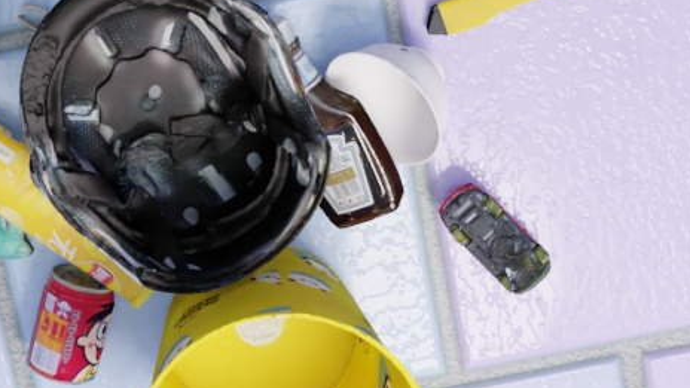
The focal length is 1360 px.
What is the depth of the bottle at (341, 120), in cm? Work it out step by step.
Opposite edges: (286, 21), (340, 228)
Physical size ≈ 18.5 cm
Size in pixels = √((340 - 286)² + (228 - 21)²) = 214 px
Depth = focal length · physical size / size in pixels = 1360 · 18.5 / 214 = 117.6 cm
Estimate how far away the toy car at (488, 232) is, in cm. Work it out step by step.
Opposite edges: (449, 194), (540, 282)
Physical size ≈ 11.4 cm
Size in pixels = √((540 - 449)² + (282 - 194)²) = 127 px
Depth = focal length · physical size / size in pixels = 1360 · 11.4 / 127 = 122.1 cm
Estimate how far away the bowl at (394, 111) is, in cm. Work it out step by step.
Opposite edges: (341, 53), (430, 159)
Physical size ≈ 12.0 cm
Size in pixels = √((430 - 341)² + (159 - 53)²) = 138 px
Depth = focal length · physical size / size in pixels = 1360 · 12.0 / 138 = 118.3 cm
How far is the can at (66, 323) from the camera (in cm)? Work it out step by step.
Opposite edges: (83, 271), (55, 381)
Physical size ≈ 10.3 cm
Size in pixels = √((83 - 55)² + (381 - 271)²) = 114 px
Depth = focal length · physical size / size in pixels = 1360 · 10.3 / 114 = 122.9 cm
